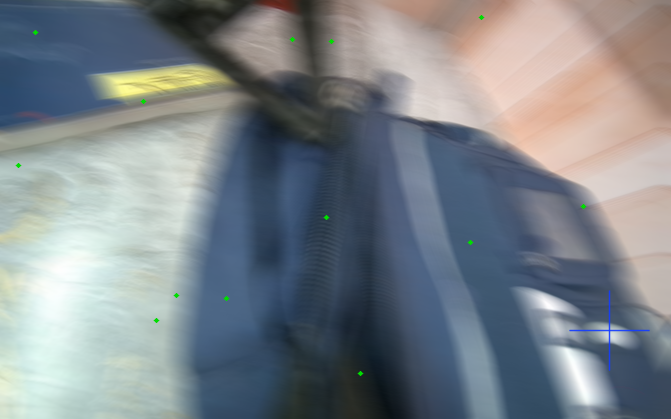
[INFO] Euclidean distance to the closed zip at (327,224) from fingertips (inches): 1.7
